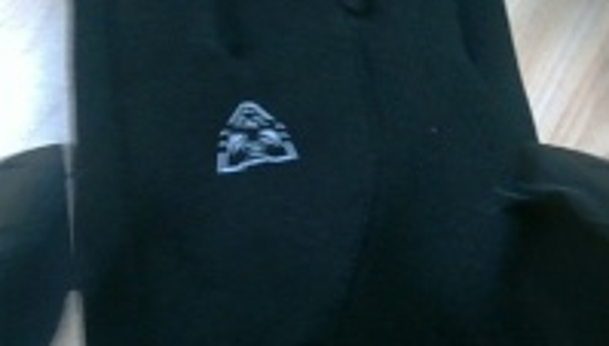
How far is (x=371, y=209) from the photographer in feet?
0.421

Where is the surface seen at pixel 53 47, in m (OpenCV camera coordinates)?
(-0.058, -0.029, 0.149)

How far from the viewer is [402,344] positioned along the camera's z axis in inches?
4.57

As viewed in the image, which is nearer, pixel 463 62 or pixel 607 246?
pixel 607 246

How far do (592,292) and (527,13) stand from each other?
13.1 centimetres

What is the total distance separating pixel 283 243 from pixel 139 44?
0.174ft

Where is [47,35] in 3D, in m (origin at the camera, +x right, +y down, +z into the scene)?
(-0.059, -0.032, 0.150)

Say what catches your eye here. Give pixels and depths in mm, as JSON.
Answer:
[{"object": "top glove", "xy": [304, 212], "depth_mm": 126}]

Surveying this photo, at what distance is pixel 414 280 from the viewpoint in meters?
0.122

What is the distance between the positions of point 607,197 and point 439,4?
0.094m

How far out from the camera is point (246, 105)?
0.135 m

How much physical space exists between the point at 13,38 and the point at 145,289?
73 mm

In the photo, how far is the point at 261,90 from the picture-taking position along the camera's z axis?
13.8 cm

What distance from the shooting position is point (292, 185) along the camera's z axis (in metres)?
0.128

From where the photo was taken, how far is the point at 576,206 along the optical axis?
0.272ft

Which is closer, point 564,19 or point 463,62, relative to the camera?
point 463,62

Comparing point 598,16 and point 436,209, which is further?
point 598,16

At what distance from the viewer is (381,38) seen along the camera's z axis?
0.155m
